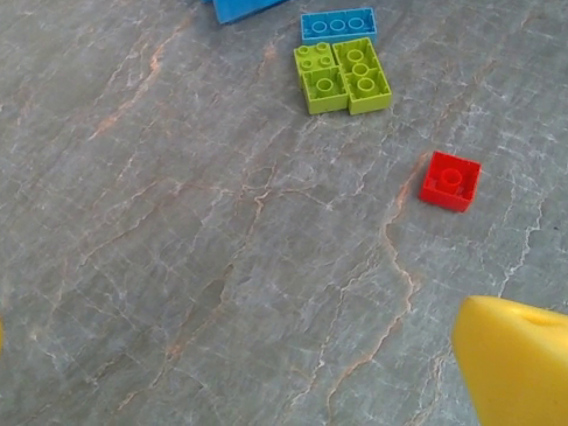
Operator: Drag the red lego at (449, 187) horizontally toward the nearest side edge of the frame. Which of its sides is at the front, left or right? Return JSON.
Robot: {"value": "right"}
Operator: Project the centers of the red lego at (449, 187) and the blue brick at (339, 26) onto the image's horizontal axis. Which end of the resulting interval, left or right, comes from the blue brick at (339, 26)? Return JSON.
Robot: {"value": "left"}
Operator: When the gripper slides sideways to push the blue brick at (339, 26), which side of the gripper leads, right or left, from the camera's view? Return JSON.
Robot: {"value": "right"}
